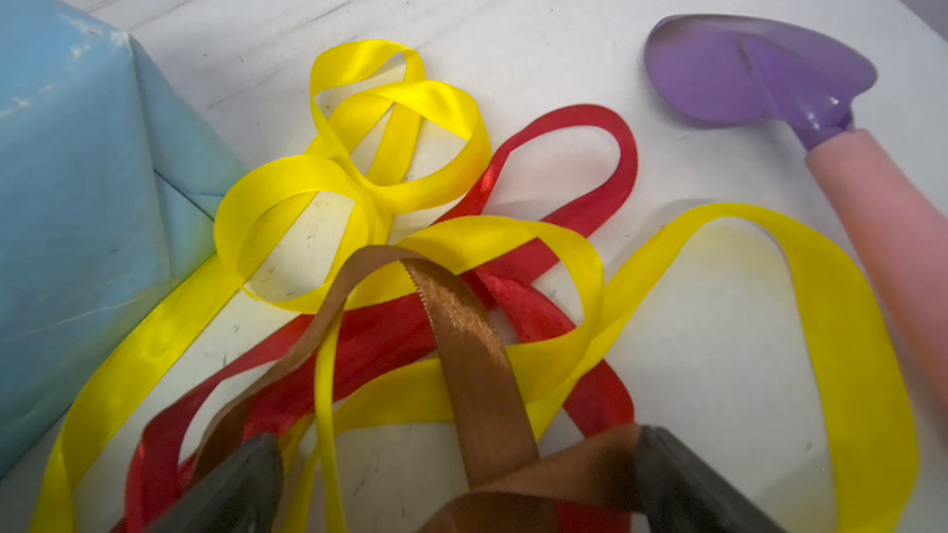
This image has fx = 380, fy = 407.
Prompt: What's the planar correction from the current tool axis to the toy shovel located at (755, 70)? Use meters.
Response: 0.117 right; 0.076 up

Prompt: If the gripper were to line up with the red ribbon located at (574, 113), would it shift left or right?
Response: right

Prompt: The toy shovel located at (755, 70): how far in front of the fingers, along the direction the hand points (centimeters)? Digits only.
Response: 9.8

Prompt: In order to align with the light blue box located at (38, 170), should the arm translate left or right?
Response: left

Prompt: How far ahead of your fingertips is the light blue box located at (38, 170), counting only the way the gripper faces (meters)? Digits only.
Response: 0.034

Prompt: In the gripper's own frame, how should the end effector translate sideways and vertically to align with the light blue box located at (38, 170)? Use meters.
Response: 0.112 left; 0.057 up

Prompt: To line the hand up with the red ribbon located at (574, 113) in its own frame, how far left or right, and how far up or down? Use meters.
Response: 0.048 right; 0.061 up

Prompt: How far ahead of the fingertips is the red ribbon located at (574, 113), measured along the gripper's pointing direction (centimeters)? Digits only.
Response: 9.6

